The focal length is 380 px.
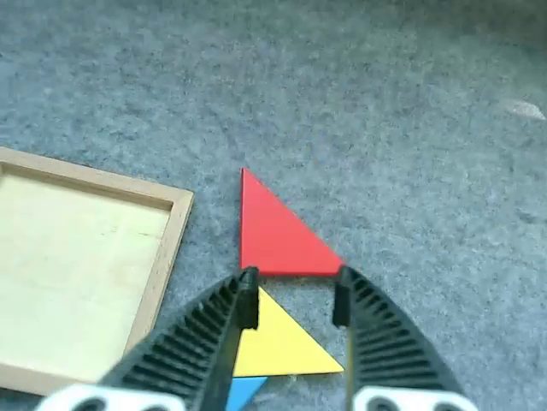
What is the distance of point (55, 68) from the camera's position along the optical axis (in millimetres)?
261

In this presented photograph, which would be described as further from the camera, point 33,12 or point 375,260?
point 33,12

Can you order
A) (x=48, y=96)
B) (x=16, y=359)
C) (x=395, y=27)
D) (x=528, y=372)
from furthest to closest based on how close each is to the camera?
(x=395, y=27) → (x=48, y=96) → (x=528, y=372) → (x=16, y=359)

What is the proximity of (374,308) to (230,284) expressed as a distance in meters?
0.041

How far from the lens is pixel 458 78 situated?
0.315 metres

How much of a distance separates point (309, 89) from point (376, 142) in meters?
0.064

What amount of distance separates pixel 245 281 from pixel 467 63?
0.989ft

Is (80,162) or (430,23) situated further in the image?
(430,23)

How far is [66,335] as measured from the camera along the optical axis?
0.198m

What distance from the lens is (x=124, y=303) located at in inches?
8.16

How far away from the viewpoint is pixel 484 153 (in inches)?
11.31

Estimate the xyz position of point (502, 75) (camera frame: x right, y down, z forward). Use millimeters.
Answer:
(184, -109, 324)

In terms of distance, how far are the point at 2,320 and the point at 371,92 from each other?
0.274 meters

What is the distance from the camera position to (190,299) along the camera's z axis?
0.709 feet

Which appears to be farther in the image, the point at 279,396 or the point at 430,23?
the point at 430,23

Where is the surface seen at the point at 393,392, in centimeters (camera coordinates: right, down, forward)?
(2.1, 3.6, 7.5)

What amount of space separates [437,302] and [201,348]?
18.7 cm

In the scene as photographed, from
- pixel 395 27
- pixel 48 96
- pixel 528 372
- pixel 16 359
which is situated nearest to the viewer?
pixel 16 359

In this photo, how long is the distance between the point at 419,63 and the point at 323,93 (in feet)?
0.301

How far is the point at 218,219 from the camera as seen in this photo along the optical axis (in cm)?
23.7

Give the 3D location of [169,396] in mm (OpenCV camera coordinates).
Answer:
(-21, 36, 73)

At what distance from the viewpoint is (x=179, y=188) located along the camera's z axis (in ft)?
0.757

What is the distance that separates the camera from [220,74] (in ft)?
0.921
